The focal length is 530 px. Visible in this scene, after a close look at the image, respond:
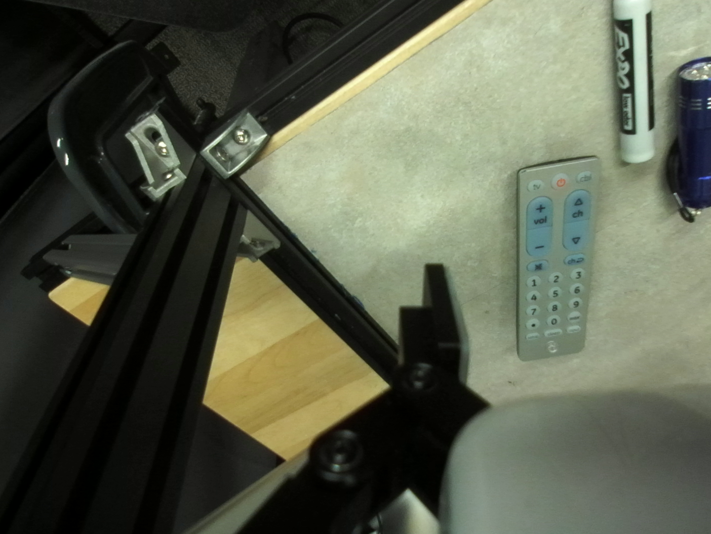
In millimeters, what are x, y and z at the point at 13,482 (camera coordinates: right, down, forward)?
(-87, 55, 138)

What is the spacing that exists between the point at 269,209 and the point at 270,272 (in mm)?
48

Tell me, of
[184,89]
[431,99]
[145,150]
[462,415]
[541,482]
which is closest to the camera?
[541,482]

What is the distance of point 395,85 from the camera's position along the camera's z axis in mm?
282

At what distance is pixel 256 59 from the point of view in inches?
41.90

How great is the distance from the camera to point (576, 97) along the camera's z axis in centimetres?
29.2

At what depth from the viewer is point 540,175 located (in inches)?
11.82

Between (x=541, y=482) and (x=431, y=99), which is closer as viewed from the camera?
(x=541, y=482)

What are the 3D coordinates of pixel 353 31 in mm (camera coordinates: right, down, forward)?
(-1, -120, 270)

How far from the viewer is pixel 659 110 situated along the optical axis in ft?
0.982

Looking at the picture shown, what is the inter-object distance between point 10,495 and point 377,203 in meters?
0.235

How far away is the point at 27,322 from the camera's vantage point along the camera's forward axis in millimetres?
640

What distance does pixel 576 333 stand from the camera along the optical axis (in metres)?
0.365

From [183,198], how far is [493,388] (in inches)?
11.92

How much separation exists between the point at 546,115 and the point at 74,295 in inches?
12.45

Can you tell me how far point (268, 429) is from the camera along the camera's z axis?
0.452 metres

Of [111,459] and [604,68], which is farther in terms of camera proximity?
[604,68]

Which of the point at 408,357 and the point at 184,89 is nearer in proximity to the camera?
the point at 408,357

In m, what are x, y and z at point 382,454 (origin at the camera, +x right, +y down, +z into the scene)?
(0.005, 0.034, 0.097)

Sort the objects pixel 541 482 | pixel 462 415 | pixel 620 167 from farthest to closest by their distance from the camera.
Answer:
1. pixel 620 167
2. pixel 462 415
3. pixel 541 482

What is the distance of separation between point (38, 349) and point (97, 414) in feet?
1.814

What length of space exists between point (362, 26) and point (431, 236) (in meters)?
0.134

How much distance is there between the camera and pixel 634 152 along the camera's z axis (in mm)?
297
